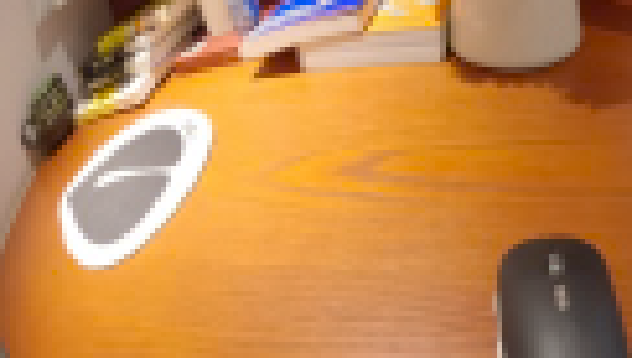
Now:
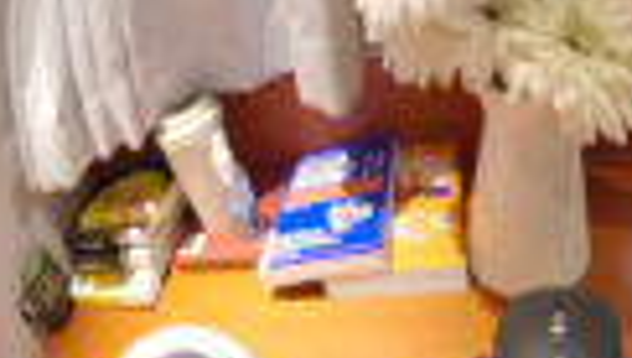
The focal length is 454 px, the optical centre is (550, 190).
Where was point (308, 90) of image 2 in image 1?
out of view
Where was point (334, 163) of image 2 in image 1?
out of view
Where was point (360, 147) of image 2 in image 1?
out of view
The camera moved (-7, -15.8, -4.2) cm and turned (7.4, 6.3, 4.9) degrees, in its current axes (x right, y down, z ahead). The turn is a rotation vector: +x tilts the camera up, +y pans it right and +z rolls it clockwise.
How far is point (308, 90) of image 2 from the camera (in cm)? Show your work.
Same point in image 1: out of view, so can't triangulate
Estimated depth ≈ 35.5 cm
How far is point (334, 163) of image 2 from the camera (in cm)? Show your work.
Same point in image 1: out of view, so can't triangulate
Estimated depth ≈ 52.3 cm
